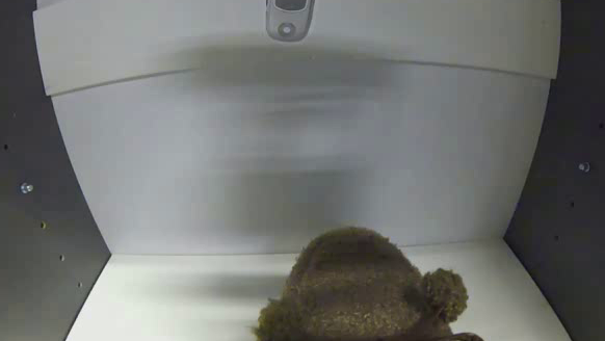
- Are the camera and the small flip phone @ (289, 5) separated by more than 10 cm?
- Yes.
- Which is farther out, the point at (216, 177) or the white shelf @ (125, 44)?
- The point at (216, 177).
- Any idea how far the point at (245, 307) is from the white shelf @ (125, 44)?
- 21 cm.
